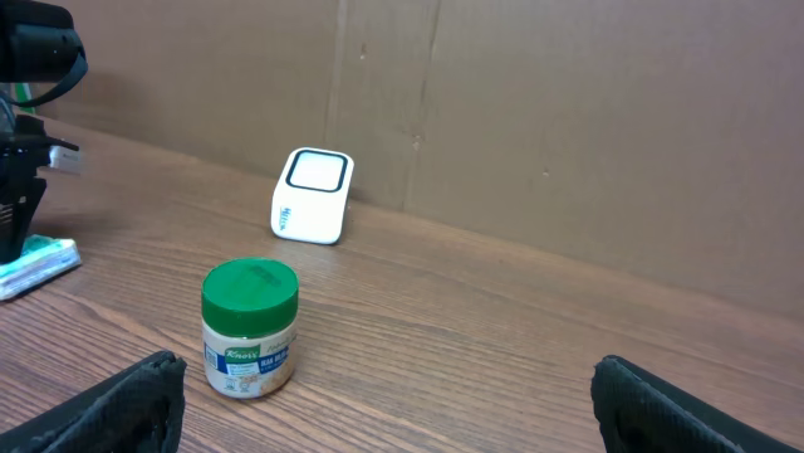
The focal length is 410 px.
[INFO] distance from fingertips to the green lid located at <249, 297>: 0.199 m.
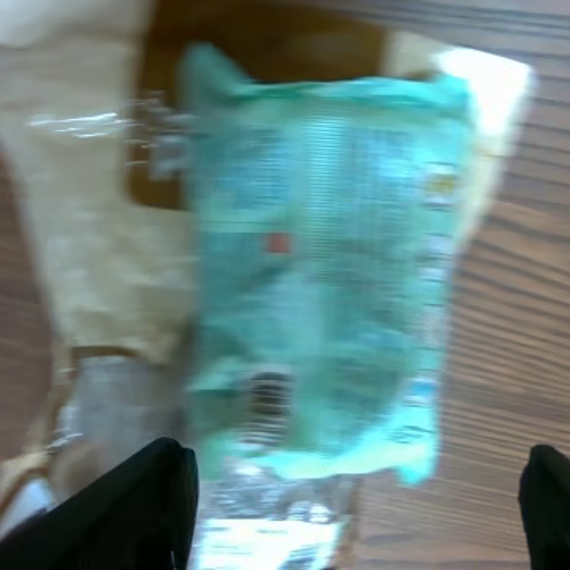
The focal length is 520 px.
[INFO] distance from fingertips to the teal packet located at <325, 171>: 0.072 m.
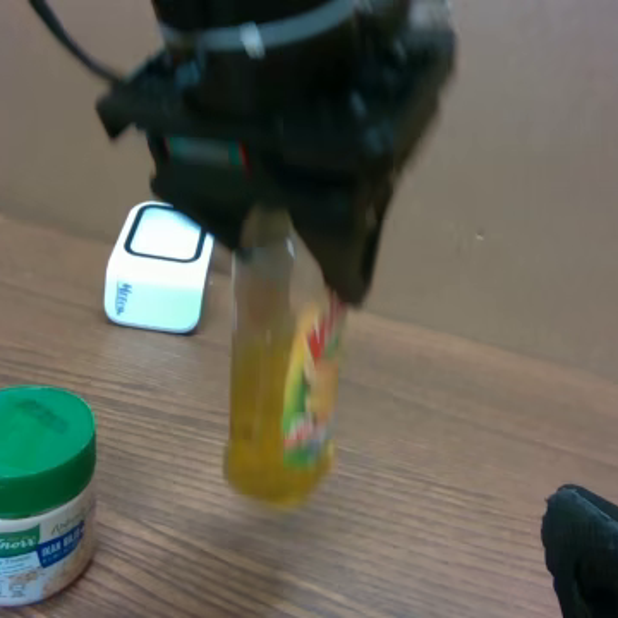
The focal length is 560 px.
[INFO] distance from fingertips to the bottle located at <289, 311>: 0.122 m.
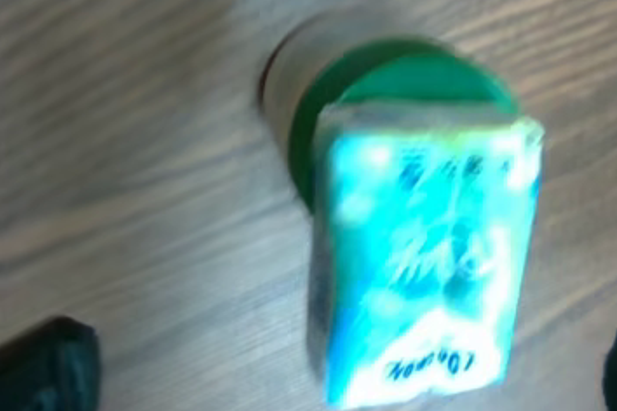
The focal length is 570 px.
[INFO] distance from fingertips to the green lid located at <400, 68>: 0.073 m.
